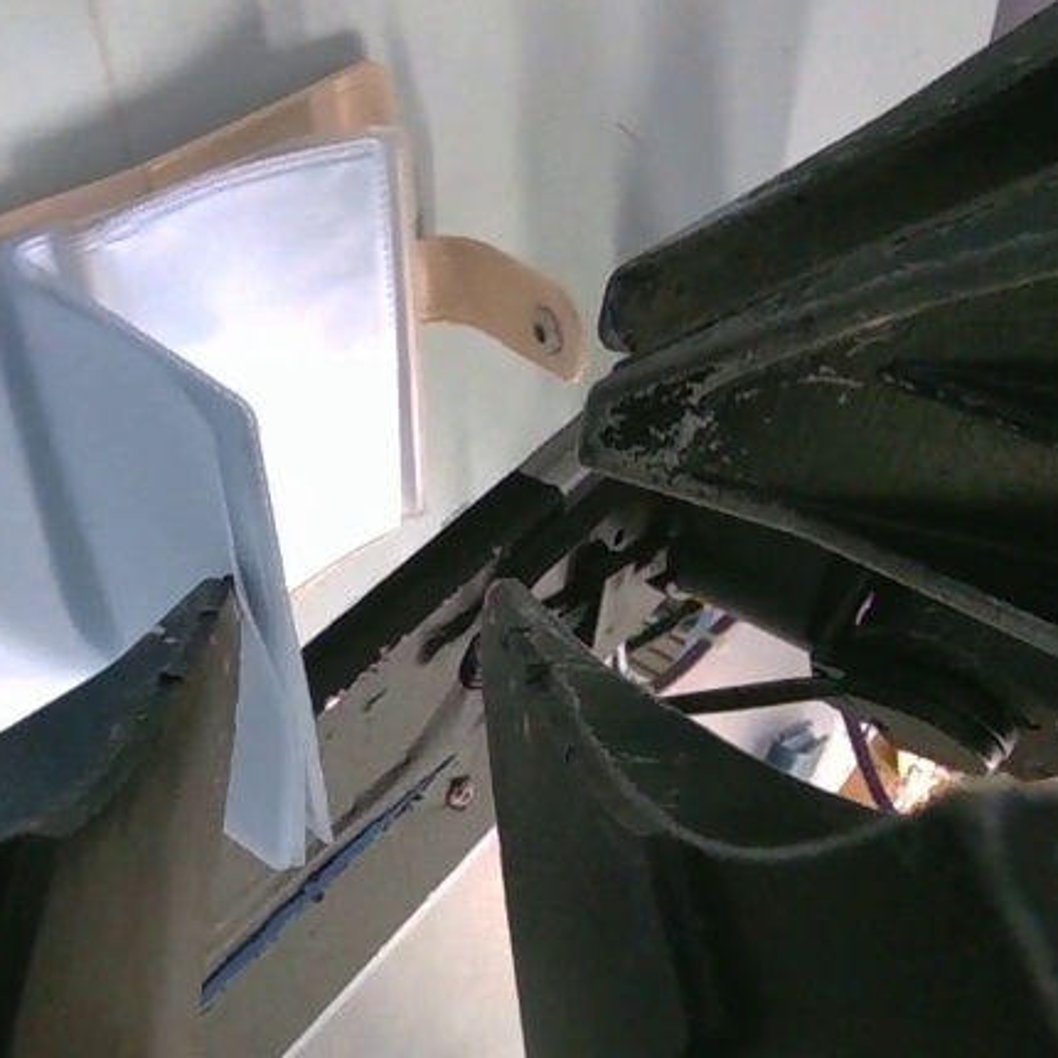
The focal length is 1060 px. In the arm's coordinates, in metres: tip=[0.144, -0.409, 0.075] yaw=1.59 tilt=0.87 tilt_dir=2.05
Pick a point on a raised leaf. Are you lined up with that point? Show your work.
Raised leaf: at (269, 692)
Spot straight below the gripper: (95, 450)
Offset right in the image: about -0.012 m, ignoring height (the point only appears right of the landing spot because of the viewpoint)
Offset up in the image: about -0.013 m
Image right, in the arm's axes = (cos(yaw), sin(yaw)) = (cos(1.59), sin(1.59)) = (-0.019, 1.000)
Image up, in the arm's axes = (-sin(yaw), cos(yaw)) = (-1.000, -0.019)
Move = offset right * image right + offset up * image up = -0.012 * (-0.019, 1.000) + (-0.013) * (-1.000, -0.019) = (0.013, -0.012) m
Target = tip + move = (0.144, -0.409) + (0.013, -0.012) = (0.157, -0.421) m
Length of the move = sqrt(0.013^2 + (-0.012)^2) = 0.018 m
Lined up (within 0.02 m)? 0.018 < 0.02, so yes
